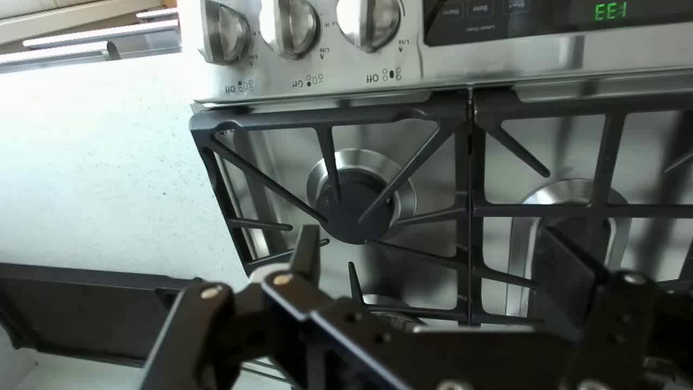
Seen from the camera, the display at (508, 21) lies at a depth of 31.6 cm.
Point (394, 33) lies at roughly 33.5 cm from the camera.
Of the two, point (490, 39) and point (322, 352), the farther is point (490, 39).
